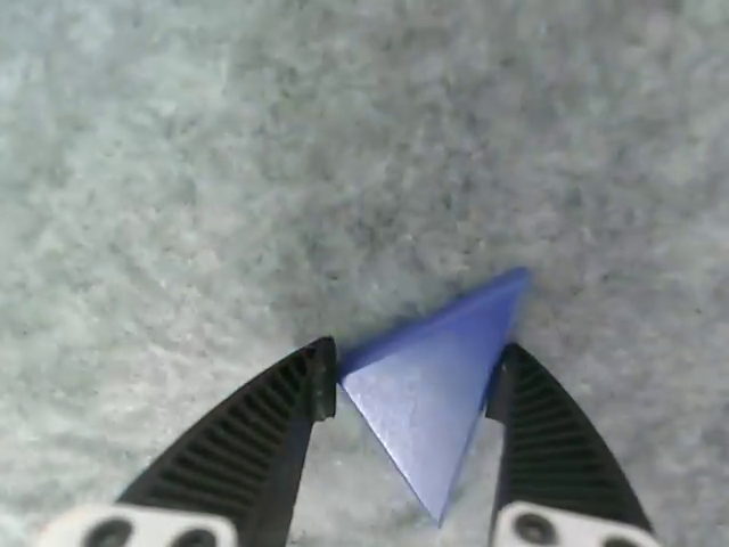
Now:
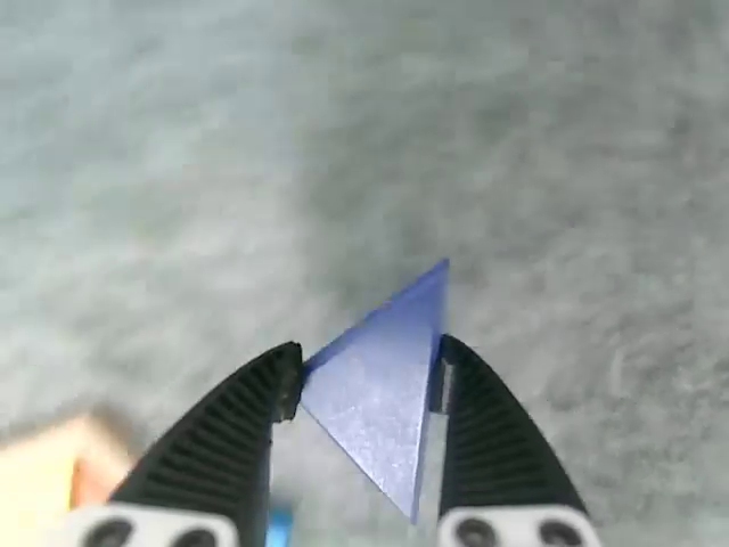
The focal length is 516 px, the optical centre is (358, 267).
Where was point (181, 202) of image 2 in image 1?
[77, 376]
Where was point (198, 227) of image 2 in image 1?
[101, 397]
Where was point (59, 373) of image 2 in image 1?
out of view
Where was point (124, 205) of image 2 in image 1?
[27, 388]
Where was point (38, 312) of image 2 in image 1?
out of view
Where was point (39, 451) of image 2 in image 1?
out of view
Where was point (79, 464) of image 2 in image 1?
out of view
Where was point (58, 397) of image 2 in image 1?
out of view
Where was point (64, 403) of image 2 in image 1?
out of view
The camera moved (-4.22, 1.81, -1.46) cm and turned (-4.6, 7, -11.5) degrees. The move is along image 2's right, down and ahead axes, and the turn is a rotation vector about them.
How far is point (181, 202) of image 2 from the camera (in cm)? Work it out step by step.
In image 1: (77, 376)
Lens distortion: small
With the camera's turn undone = (77, 376) rotated by (4.6, -7, 11.5) degrees = (-21, 272)
Disparity in x = -21 − 181 = -202 px
Pixels from centre = -21 − 358 = -379 px
Depth = (focal length × move right − pixels from centre × move ahead) / disparity = (516 × (-4.22) − (-379) × (-1.46)) / (-202) = (-2177.52 − 553.34) / (-202) = -2730.86 / (-202) = 13.5 cm
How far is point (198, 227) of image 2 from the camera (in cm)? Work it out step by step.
In image 1: (101, 397)
Lens distortion: small
With the camera's turn undone = (101, 397) rotated by (4.6, -7, 11.5) degrees = (3, 299)
Disparity in x = 3 − 198 = -195 px
Pixels from centre = 3 − 358 = -355 px
Depth = (focal length × move right − pixels from centre × move ahead) / disparity = (516 × (-4.22) − (-355) × (-1.46)) / (-195) = (-2177.52 − 518.3) / (-195) = -2695.82 / (-195) = 13.8 cm
